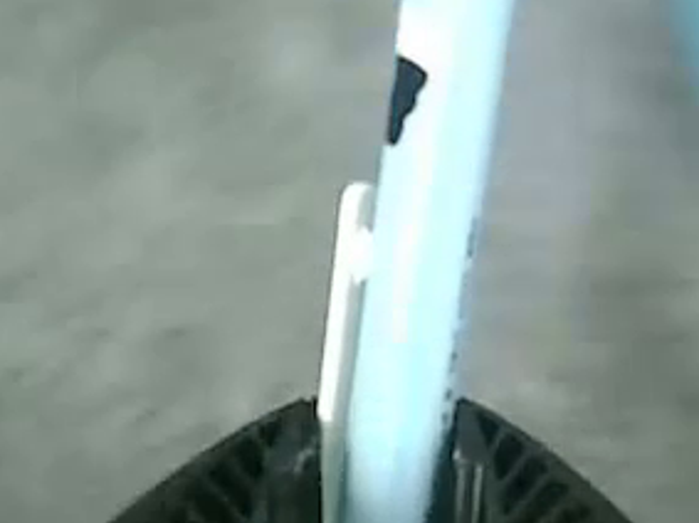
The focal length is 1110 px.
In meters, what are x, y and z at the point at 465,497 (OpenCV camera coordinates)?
(0.012, 0.025, 0.119)

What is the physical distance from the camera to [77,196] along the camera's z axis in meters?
0.205

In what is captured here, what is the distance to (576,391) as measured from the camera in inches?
8.52

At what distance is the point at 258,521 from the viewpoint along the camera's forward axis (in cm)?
11.1

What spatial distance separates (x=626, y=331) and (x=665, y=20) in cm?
6.0

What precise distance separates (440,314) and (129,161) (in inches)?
4.07

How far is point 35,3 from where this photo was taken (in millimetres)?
199

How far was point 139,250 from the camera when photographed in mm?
207

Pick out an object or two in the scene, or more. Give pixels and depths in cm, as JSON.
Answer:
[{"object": "light blue pen", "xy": [445, 92], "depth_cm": 10.7}]

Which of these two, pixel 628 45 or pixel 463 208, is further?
pixel 628 45

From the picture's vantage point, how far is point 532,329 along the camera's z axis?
0.214 metres

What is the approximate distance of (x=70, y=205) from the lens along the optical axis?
20.5 cm

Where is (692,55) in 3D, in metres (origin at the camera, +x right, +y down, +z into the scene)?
(0.065, -0.039, 0.206)

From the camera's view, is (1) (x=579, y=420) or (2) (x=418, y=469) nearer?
(2) (x=418, y=469)

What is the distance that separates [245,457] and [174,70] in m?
0.100

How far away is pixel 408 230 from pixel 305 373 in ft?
0.343

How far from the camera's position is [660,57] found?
206mm
